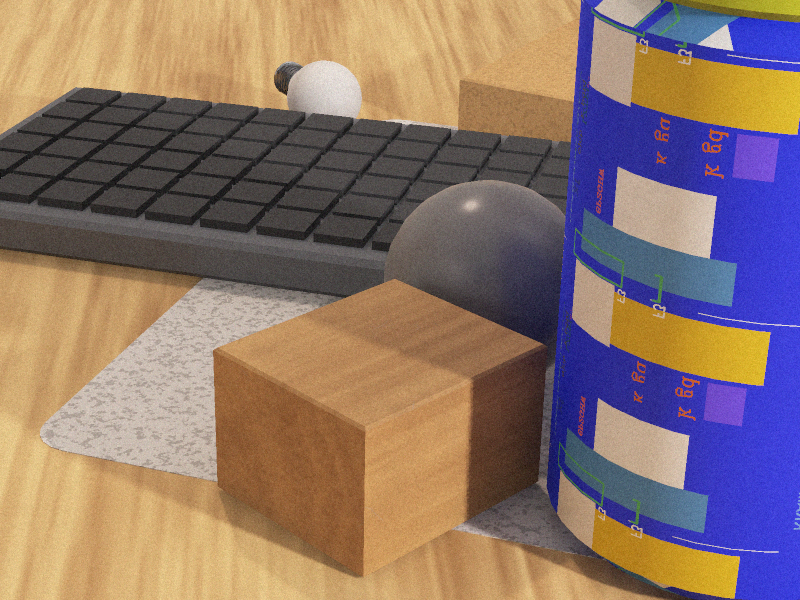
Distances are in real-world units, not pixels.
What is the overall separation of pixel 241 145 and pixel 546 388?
177mm

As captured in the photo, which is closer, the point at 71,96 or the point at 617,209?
the point at 617,209

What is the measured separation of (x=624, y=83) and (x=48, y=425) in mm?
186

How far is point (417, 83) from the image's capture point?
0.689 meters

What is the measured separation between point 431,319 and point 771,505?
9.8 centimetres

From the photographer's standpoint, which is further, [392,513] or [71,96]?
[71,96]

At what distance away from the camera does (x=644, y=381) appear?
1.075 ft

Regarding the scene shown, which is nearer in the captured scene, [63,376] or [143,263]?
[63,376]

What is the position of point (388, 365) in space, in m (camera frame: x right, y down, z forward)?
(-0.003, 0.015, 0.362)

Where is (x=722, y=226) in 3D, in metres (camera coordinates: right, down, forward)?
(0.063, -0.014, 0.305)

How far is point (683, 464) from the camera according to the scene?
1.081 feet

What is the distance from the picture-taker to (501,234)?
1.326 feet

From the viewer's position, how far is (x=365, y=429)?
1.103ft

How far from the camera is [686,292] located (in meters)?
0.314

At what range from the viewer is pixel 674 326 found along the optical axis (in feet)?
1.045

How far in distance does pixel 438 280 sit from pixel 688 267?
10.4 centimetres

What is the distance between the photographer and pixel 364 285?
1.577ft

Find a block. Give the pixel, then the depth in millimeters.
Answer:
(378, 421), 339 millimeters
